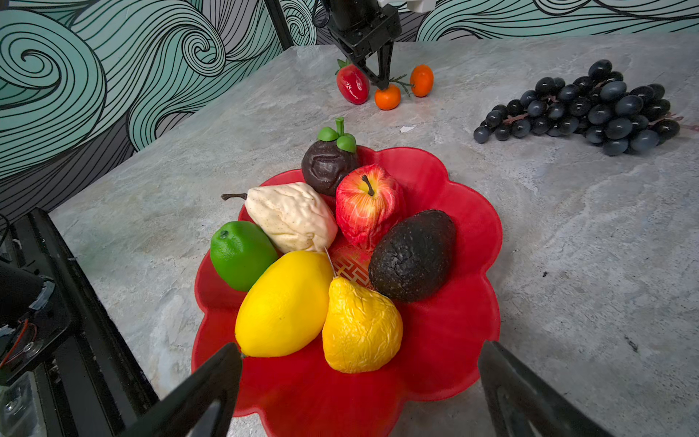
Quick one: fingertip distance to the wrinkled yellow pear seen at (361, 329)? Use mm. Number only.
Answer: 64
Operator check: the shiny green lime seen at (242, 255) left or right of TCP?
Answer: left
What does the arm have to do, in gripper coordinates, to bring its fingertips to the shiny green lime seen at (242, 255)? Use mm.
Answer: left by 92; down by 29; forward by 102
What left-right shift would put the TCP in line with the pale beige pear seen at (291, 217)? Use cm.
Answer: left by 5.8
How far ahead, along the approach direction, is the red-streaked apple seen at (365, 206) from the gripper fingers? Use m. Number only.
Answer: 0.121
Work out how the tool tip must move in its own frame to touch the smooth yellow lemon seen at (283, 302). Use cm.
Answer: left by 5.1; down by 4.1; forward by 6.6
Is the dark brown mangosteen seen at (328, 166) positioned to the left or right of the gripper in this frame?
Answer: left
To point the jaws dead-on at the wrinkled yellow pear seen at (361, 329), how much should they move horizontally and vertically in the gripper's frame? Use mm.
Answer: right by 3; down by 43
